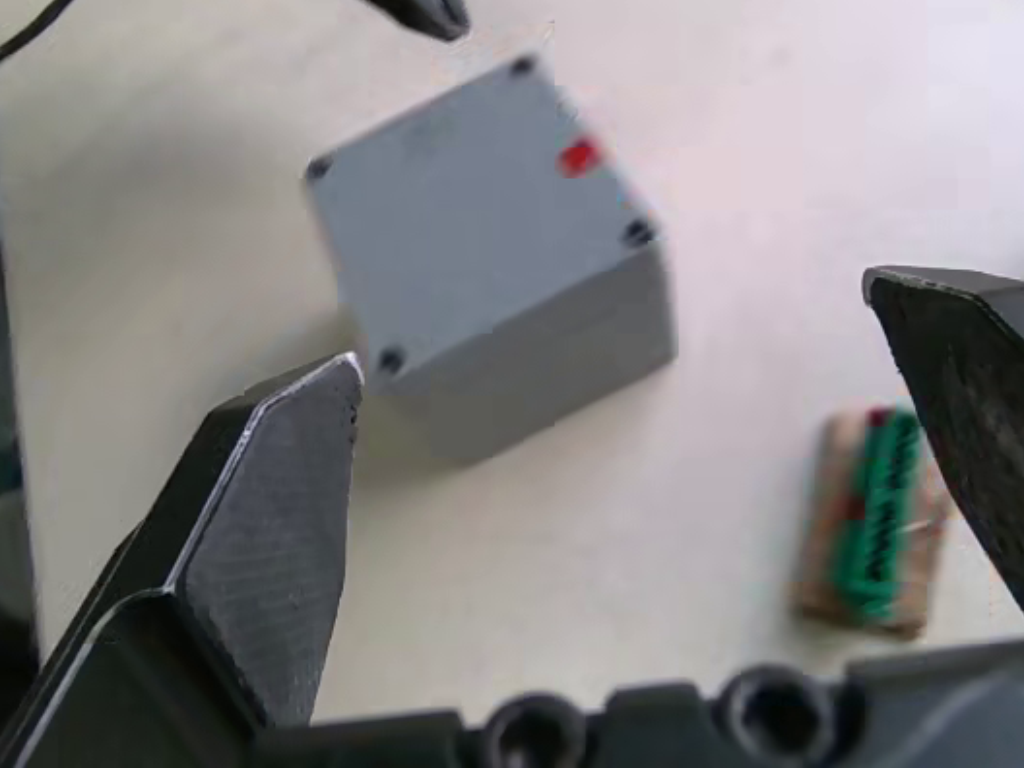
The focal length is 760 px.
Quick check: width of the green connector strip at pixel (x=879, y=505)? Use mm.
13 millimetres

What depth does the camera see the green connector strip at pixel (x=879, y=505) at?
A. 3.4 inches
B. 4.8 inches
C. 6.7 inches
C

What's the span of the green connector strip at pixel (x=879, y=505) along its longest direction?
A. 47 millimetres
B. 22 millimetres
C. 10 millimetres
A

